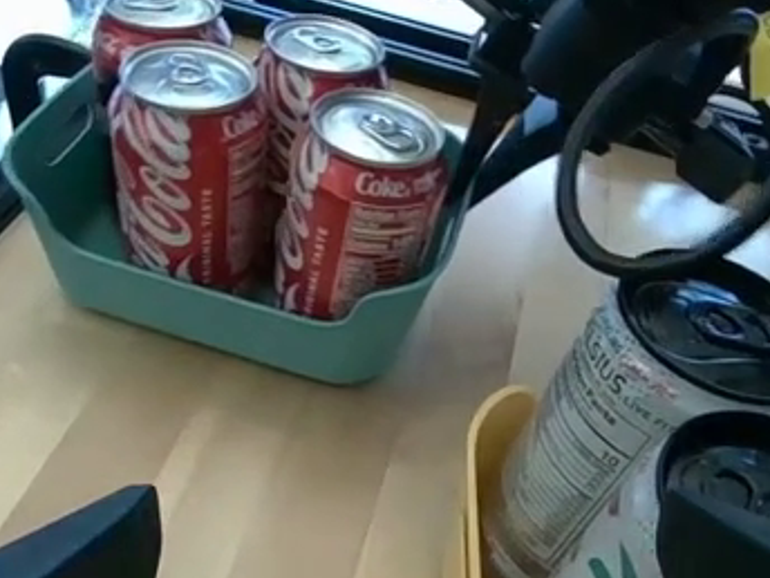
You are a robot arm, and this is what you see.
- Determine if the teal bin at x=247, y=321 is positioned left of the end effector. True or false?
- True.
- How far away along the pointing direction is the teal bin at x=247, y=321 from the gripper fingertips?
- About 22.7 cm.
